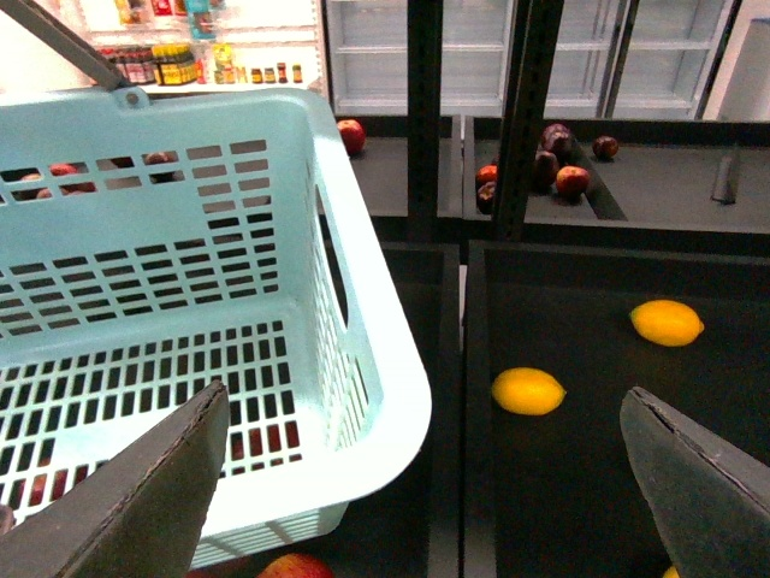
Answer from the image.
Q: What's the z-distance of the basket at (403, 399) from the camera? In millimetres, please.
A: 181 mm or so.
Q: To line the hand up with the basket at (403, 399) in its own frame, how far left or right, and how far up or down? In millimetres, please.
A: Move the gripper 1 mm to the left and 55 mm down.
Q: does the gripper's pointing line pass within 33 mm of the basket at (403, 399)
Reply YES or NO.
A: NO
